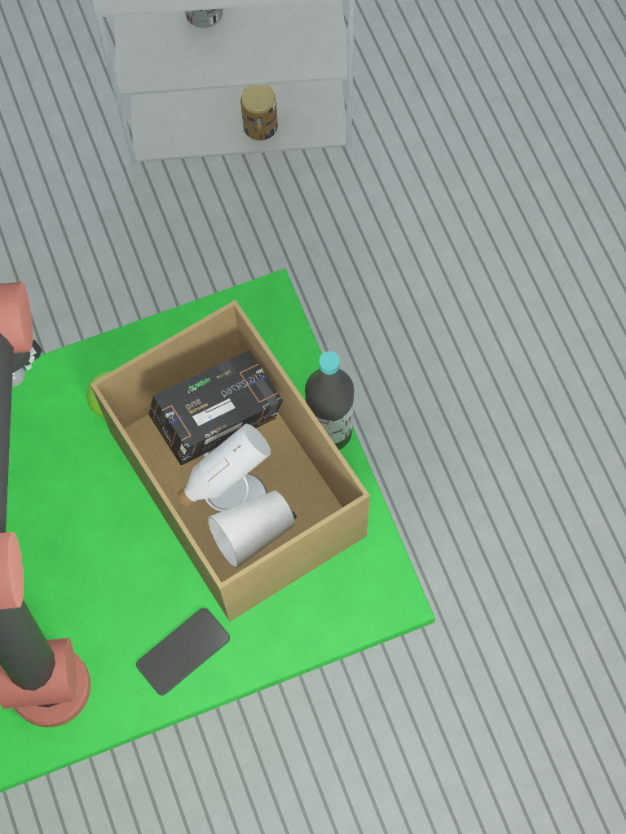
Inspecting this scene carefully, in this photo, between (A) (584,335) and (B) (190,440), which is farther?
(A) (584,335)

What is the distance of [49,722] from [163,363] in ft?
1.90

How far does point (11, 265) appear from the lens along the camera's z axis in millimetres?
3423

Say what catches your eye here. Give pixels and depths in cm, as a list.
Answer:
- box [214,406]: 222.4 cm

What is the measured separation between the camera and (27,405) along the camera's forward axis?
2.43m

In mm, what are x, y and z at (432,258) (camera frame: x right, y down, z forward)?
(281, -373, 3417)

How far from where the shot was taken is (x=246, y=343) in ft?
7.66

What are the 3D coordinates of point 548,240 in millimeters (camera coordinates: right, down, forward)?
(558, -417, 3430)

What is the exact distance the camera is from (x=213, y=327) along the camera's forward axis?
2280 mm

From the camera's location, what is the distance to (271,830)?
2966 millimetres

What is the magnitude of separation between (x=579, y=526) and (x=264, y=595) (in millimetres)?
1117

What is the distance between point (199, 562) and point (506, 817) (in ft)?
3.75

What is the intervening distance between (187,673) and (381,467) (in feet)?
3.52

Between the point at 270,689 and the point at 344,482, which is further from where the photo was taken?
the point at 270,689

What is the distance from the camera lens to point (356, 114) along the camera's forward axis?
355.7cm

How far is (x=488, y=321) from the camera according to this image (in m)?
3.36

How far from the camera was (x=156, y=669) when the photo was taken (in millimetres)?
2267

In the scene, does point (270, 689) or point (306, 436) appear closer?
point (306, 436)
